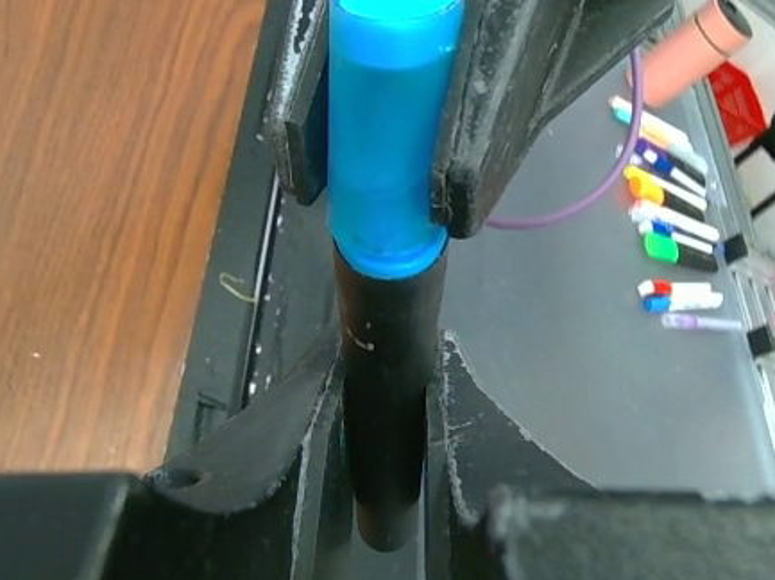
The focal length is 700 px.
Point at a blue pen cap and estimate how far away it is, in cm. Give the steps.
Pixel: (396, 9)
Opposite edges: (329, 115), (440, 123)
Apparent span = √((440 − 329)² + (123 − 115)²) = 111 px
True span ≈ 1.3 cm
Depth = focal length × true span / apparent span = 700 × 1.3 / 111 = 8.2 cm
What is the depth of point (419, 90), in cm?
8.1
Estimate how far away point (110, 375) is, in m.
0.348
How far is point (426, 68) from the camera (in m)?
0.080
